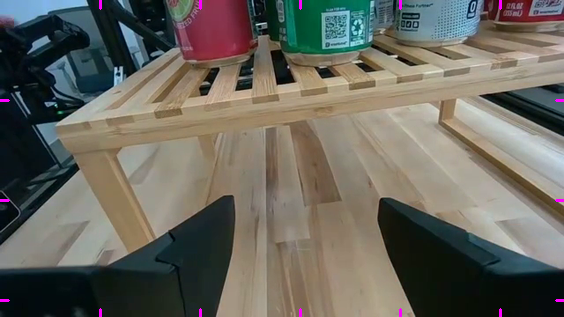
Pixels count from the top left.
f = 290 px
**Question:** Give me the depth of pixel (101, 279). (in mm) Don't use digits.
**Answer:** Thirty-eight millimetres

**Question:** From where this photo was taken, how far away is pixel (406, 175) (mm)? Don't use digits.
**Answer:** Three hundred fifty-six millimetres

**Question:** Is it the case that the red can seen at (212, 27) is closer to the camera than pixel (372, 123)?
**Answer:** Yes

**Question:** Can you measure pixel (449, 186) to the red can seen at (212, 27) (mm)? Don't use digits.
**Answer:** Three hundred two millimetres

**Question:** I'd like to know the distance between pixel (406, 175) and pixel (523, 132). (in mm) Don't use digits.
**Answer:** Two hundred two millimetres

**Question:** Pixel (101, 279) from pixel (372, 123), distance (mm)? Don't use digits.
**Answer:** Four hundred eighty-six millimetres

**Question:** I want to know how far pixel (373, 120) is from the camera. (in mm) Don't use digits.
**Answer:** Four hundred ninety-six millimetres

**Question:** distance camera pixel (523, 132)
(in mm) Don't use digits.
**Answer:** Four hundred three millimetres

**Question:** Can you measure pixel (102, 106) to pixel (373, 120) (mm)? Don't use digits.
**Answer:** Four hundred seventeen millimetres

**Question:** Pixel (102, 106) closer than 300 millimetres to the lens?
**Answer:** Yes

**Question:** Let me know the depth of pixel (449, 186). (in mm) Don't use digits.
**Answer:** Three hundred thirty millimetres

